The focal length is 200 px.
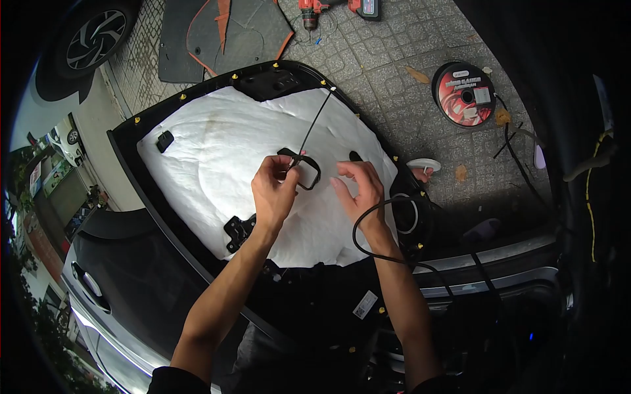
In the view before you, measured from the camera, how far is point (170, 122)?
1.281 ft

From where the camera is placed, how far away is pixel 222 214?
0.38 meters

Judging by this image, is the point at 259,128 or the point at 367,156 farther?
the point at 367,156

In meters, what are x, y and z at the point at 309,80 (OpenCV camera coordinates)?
(-0.020, -0.434, 0.628)

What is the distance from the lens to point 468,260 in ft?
1.80

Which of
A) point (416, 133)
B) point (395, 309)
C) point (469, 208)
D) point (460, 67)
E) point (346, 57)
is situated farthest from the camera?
point (469, 208)

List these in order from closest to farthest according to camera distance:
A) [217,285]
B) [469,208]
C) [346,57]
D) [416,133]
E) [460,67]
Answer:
[217,285]
[460,67]
[346,57]
[416,133]
[469,208]

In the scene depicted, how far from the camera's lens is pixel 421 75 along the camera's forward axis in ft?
1.60

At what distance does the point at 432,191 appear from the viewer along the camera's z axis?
766 mm

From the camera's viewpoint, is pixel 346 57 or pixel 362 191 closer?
pixel 362 191

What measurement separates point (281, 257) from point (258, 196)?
13.9 cm

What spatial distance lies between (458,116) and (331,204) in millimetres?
477

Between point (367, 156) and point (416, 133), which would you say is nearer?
point (367, 156)

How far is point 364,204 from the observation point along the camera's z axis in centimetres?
31.4

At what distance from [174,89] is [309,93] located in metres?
1.02

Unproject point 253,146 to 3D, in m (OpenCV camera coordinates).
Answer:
(-0.130, -0.117, 0.400)

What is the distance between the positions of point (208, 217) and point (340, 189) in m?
0.27

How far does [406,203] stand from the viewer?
2.137ft

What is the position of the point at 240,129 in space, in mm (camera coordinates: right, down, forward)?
(-164, -159, 400)

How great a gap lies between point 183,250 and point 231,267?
0.14 metres

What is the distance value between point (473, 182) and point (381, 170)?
0.47 meters

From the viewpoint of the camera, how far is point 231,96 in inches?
17.06

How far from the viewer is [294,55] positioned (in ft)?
1.93
